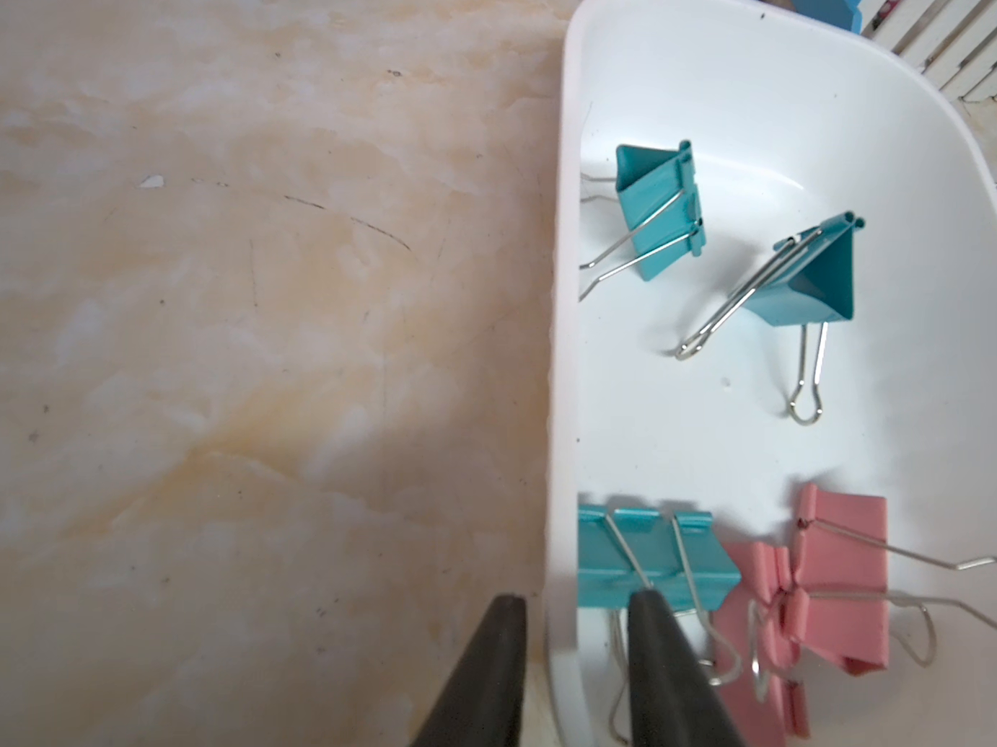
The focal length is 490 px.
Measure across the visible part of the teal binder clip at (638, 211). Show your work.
Physical size ≈ 5.0 cm
Edges: (635, 146), (643, 278)
Size in the image = √((643 - 635)² + (278 - 146)²) = 132 px
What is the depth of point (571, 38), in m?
0.150
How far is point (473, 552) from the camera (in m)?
0.150
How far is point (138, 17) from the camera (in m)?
0.192
